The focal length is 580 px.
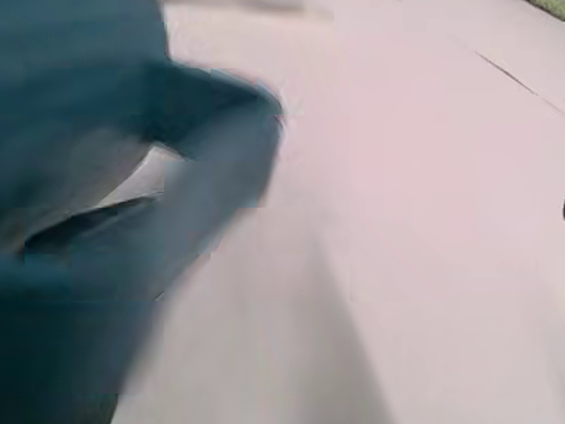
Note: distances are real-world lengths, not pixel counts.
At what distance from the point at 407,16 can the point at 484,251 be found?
193mm

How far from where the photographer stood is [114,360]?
2.86 inches

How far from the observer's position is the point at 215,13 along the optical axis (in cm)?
25.7

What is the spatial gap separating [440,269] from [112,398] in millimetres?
128

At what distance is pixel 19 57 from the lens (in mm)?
79

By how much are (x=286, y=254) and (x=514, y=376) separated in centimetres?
7.5

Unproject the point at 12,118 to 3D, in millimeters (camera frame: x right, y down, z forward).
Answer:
(-34, -12, 76)

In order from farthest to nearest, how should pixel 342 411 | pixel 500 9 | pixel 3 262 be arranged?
pixel 500 9, pixel 342 411, pixel 3 262

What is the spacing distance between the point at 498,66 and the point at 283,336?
24.4 cm

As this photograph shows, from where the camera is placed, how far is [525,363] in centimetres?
16.4

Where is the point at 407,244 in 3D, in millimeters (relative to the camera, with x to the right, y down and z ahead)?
(42, 11, 188)

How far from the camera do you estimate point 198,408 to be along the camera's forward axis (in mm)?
130

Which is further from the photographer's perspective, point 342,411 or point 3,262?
point 342,411

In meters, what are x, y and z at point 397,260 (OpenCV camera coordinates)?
(0.037, 0.015, 0.181)

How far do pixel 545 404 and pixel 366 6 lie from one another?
0.807ft

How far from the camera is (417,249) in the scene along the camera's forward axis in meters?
0.19

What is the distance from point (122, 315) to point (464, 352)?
0.389 feet

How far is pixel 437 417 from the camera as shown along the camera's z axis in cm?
14.4

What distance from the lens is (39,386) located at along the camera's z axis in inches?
2.45

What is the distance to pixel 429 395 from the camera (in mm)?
148

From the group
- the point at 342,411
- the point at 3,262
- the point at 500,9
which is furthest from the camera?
the point at 500,9
